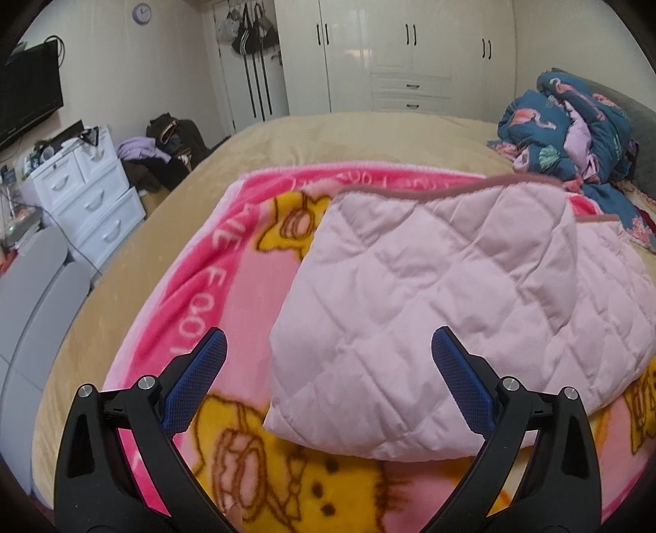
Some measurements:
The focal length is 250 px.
Quick check: how far is the spot at (198, 92) from the tan bed near (336, 139) (centimetres)?
Straight line: 238.3 cm.
What depth would a depth sensor at the camera report for the pale pink quilted garment near (443, 311) (centimetres)?
Close to 18.1 cm.
Given 20 cm, is the bright pink cartoon blanket near (229, 262) nearer the camera than that?
No
What's the camera depth reading for the spot at (272, 215) (centimetres)?
The camera is 44.4 cm from the spot at (272, 215).
